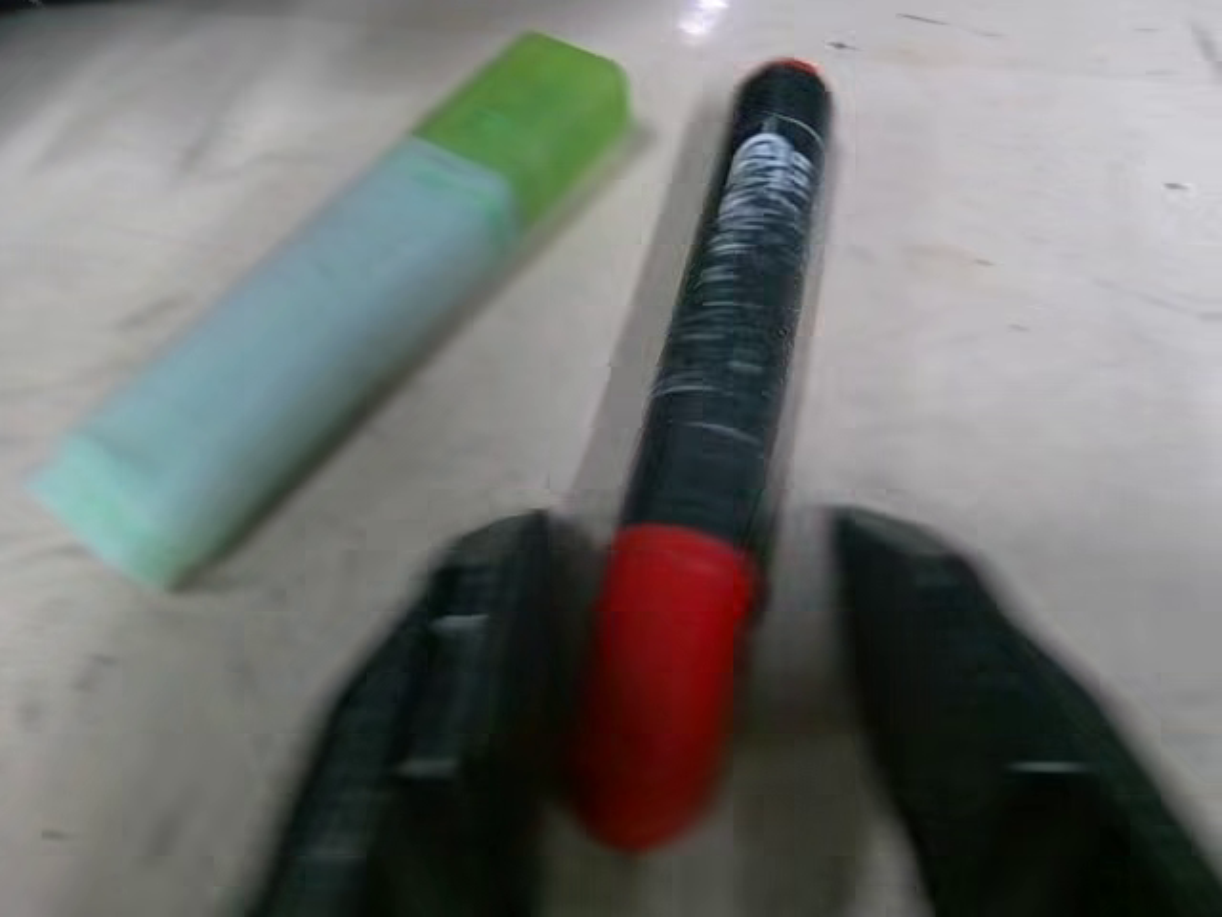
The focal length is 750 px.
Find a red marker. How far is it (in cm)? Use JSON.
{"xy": [680, 574], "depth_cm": 8.3}
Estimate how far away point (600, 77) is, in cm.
13.7
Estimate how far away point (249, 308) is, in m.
0.11
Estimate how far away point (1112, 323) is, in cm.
12.1
